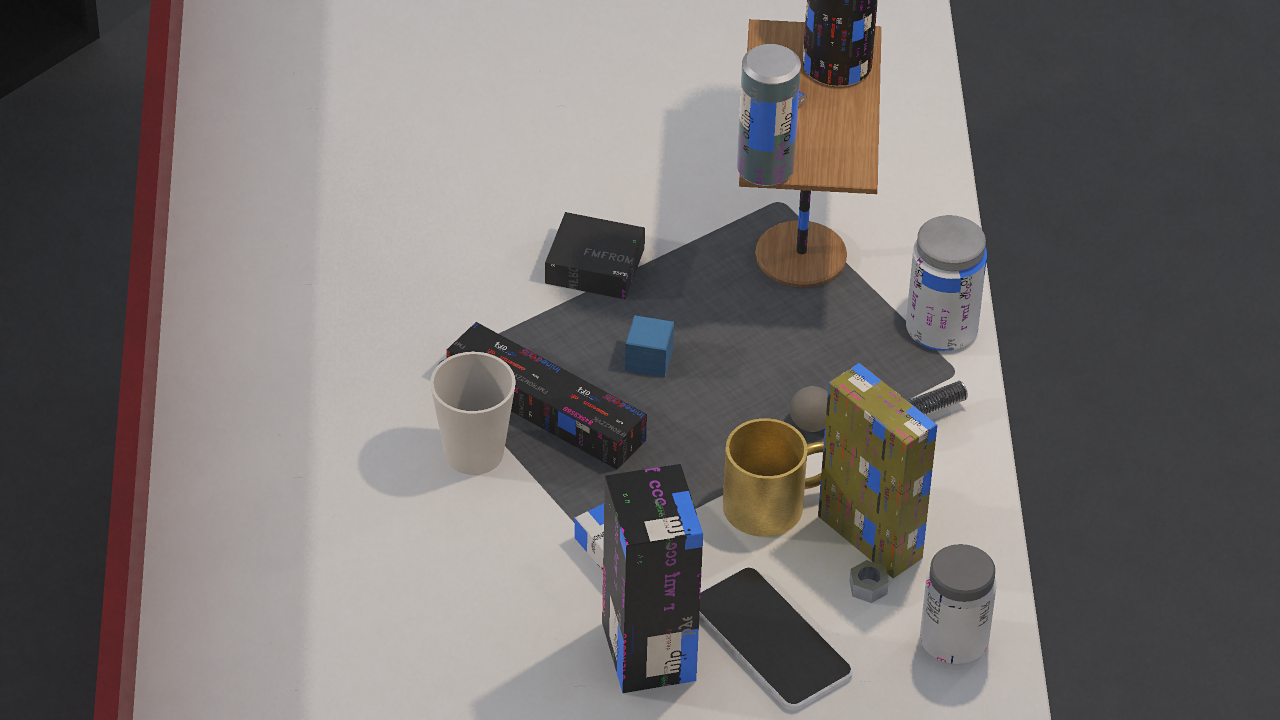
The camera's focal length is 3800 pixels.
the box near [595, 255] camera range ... 12.0 ft.
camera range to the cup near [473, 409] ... 11.6 ft.
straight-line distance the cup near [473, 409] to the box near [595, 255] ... 0.8 ft.
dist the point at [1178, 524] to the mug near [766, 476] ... 3.8 ft.
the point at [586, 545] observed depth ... 11.3 ft.
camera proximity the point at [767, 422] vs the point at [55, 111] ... The point at [767, 422].
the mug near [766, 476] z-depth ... 11.2 ft.
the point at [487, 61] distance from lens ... 12.8 ft.
